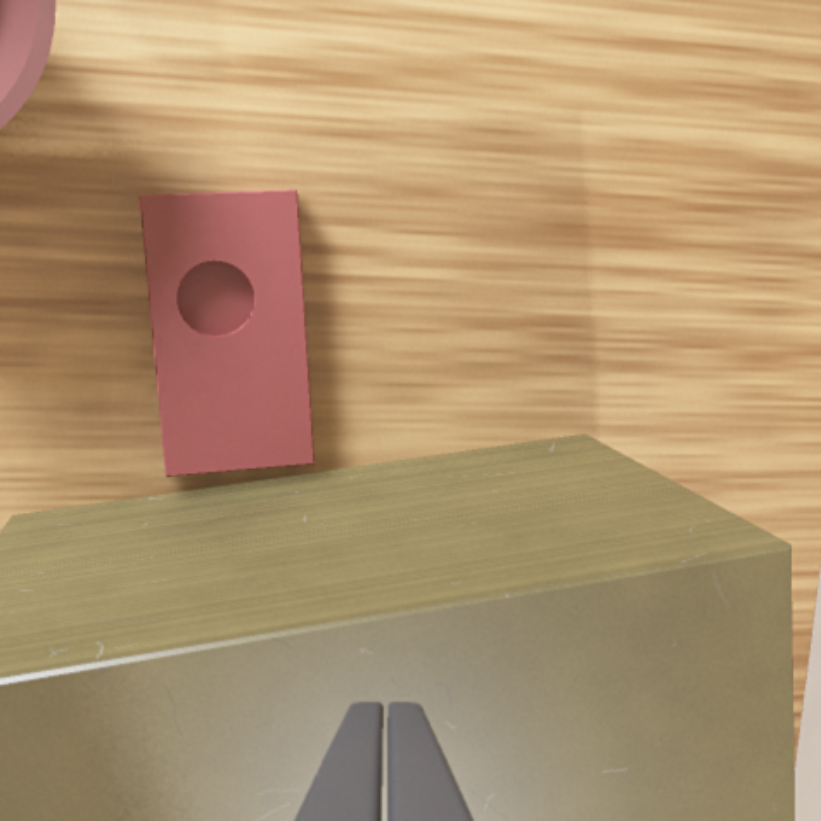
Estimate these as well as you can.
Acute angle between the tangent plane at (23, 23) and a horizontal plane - 60 deg
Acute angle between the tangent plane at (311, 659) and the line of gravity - 90 deg
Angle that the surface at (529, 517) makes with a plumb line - 0 deg
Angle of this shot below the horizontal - 75 deg
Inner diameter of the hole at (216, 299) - 2.3 cm
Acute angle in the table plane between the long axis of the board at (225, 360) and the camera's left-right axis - 88 deg
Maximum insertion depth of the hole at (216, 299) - 0.6 cm
